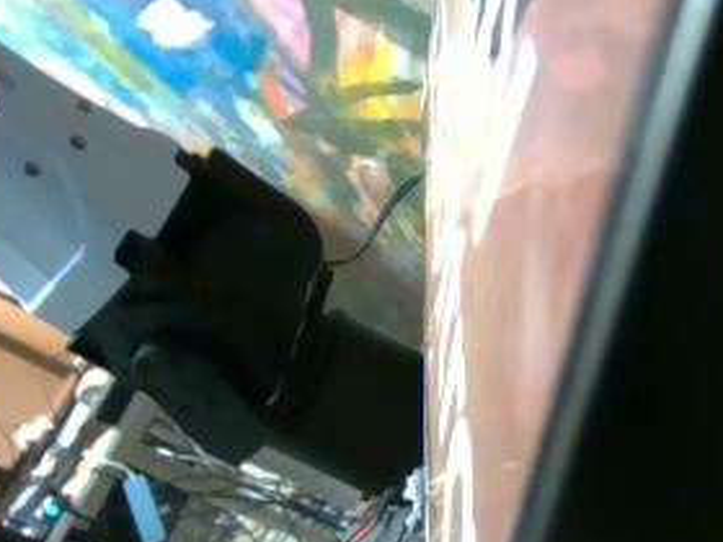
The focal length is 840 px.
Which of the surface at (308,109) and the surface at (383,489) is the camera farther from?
Seen from the camera, of the surface at (308,109) and the surface at (383,489) the further one is the surface at (308,109).
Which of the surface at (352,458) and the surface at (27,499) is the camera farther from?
Seen from the camera, of the surface at (352,458) and the surface at (27,499) the further one is the surface at (27,499).
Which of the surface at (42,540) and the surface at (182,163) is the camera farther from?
Seen from the camera, of the surface at (42,540) and the surface at (182,163) the further one is the surface at (42,540).
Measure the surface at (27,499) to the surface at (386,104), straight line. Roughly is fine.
The distance separating the surface at (27,499) and the surface at (386,104) is roughly 0.8 metres.
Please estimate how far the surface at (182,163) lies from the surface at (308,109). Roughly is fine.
Straight-line distance, the surface at (182,163) to the surface at (308,109): 1.0 metres.
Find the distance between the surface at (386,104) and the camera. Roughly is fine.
The camera is separated from the surface at (386,104) by 1.2 metres.
